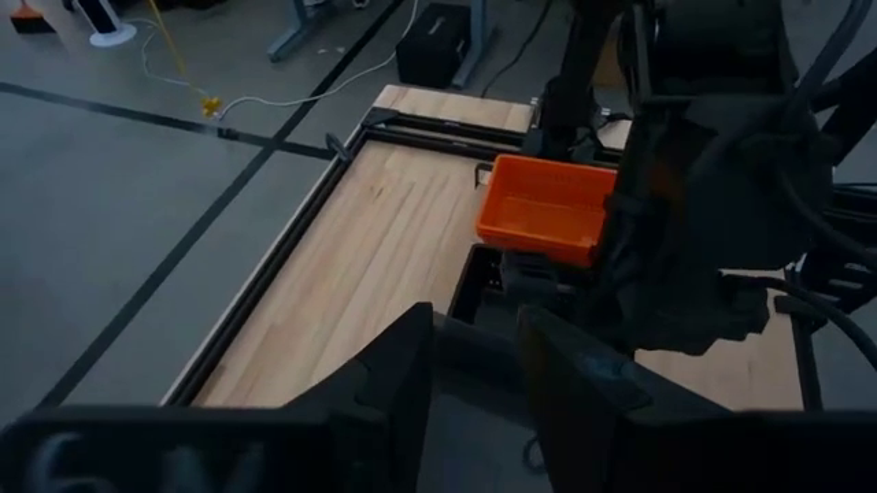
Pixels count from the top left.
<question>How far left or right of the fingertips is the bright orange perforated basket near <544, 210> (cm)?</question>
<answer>Measured left/right from the fingertips, the bright orange perforated basket near <544, 210> sits 10.9 cm to the right.</answer>
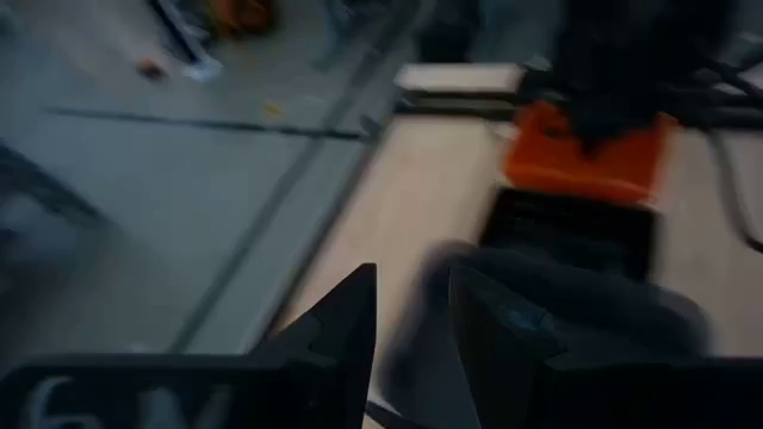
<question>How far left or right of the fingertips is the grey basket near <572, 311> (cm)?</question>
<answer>Measured left/right from the fingertips, the grey basket near <572, 311> sits 13.7 cm to the right.</answer>
